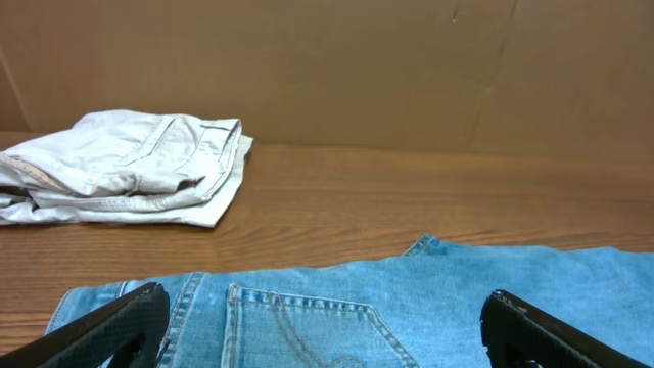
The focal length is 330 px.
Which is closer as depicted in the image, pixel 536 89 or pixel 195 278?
pixel 195 278

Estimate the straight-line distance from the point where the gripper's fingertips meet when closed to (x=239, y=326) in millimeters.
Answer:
212

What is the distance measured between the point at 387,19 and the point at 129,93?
17.75 inches

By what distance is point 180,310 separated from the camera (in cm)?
28.1

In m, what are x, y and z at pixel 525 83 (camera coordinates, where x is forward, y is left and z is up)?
(0.600, -0.361, 0.186)

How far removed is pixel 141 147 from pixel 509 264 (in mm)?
511

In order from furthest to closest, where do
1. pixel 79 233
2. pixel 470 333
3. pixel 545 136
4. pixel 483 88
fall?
pixel 545 136 → pixel 483 88 → pixel 79 233 → pixel 470 333

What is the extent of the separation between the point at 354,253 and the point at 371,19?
1.232ft

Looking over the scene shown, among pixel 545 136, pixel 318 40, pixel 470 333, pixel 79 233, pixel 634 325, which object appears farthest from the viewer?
pixel 545 136

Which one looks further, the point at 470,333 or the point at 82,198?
the point at 82,198

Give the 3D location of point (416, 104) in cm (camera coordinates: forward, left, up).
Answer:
(60.7, -16.2, 14.7)

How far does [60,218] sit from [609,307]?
0.587 m

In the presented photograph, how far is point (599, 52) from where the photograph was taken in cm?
58.1

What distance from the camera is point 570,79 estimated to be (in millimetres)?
602

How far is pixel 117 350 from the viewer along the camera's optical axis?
7.3 centimetres

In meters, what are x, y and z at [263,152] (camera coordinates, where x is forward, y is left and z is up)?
(0.577, 0.112, 0.056)

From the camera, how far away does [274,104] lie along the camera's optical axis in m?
0.590

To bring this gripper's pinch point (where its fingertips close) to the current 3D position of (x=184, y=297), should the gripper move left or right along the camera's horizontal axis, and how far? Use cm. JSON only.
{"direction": "left", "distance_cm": 12.6}

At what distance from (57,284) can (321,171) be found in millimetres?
353

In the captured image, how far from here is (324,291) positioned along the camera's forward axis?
0.315m

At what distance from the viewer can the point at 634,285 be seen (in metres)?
0.362

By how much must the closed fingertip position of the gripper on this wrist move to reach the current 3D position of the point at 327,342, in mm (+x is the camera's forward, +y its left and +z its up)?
(175, -1, -95)

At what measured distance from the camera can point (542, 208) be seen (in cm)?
49.9

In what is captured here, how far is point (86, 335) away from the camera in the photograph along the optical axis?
0.210 ft

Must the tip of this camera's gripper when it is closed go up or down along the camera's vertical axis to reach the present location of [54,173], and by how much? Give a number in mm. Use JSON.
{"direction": "up", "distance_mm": 47}

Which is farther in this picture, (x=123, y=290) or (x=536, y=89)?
(x=536, y=89)

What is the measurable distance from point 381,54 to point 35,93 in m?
0.589
